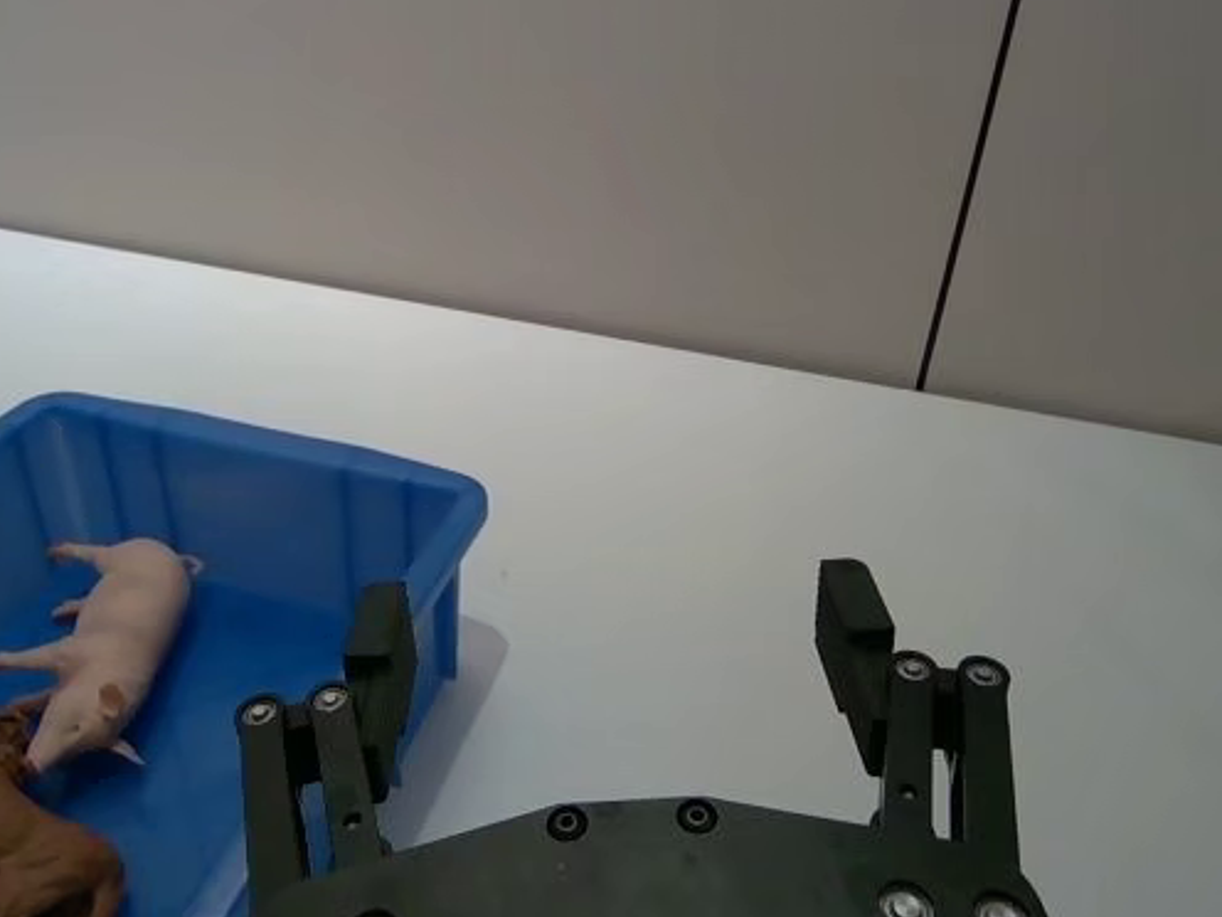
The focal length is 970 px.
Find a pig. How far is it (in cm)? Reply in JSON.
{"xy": [109, 644], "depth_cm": 31.0}
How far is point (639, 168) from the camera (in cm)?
53.5
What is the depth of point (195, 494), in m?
0.353
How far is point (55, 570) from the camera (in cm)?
36.5
